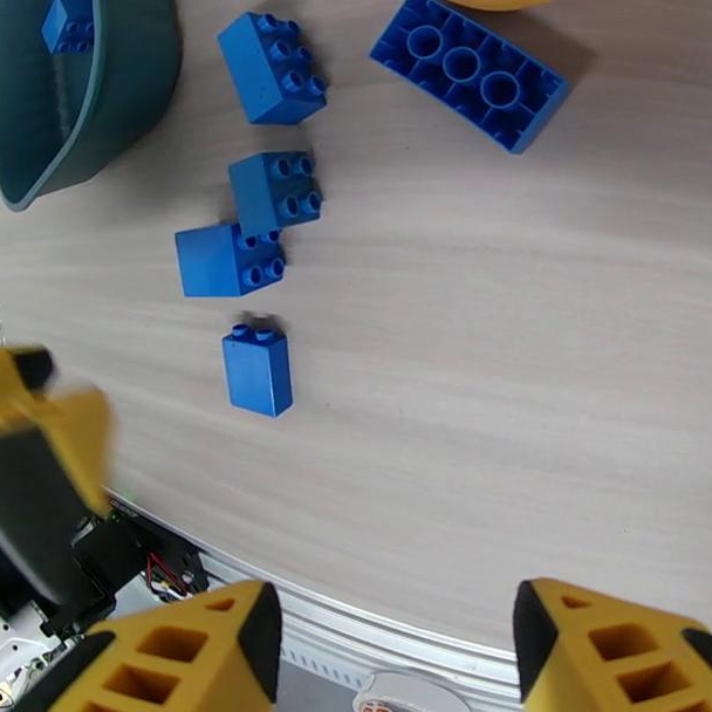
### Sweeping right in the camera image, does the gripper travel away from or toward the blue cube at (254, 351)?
Away from.

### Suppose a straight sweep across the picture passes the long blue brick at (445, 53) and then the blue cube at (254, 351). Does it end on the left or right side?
Left.

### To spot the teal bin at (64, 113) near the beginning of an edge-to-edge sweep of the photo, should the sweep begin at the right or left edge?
Left.

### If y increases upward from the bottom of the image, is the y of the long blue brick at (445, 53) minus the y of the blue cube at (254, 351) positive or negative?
Positive.

